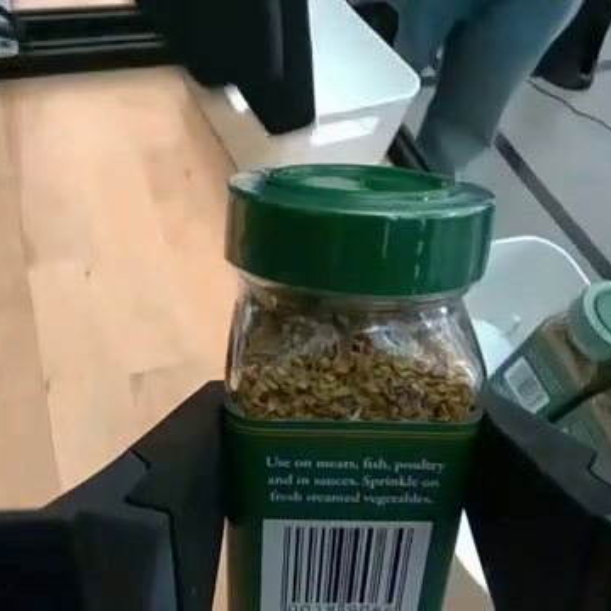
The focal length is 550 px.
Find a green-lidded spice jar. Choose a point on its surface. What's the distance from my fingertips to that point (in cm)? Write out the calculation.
Where the fingertips would meet: at (347, 401), depth ≈ 10.9 cm
Green-lidded spice jar: at (357, 243), depth ≈ 7.6 cm
Ahead = object depth - fingertip depth = 7.6 - 10.9 = -3.3 cm
Right of the fingertips ≈ -0.2 cm
Down from the fingertips ≈ -2.7 cm
Straight-line distance = sqrt(ahead^2 + right^2 + down^2) = sqrt((-3.3)^2 + (-0.2)^2 + (-2.7)^2) = 4.3 cm
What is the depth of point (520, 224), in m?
1.65
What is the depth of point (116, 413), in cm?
31.7
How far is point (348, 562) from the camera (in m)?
0.09
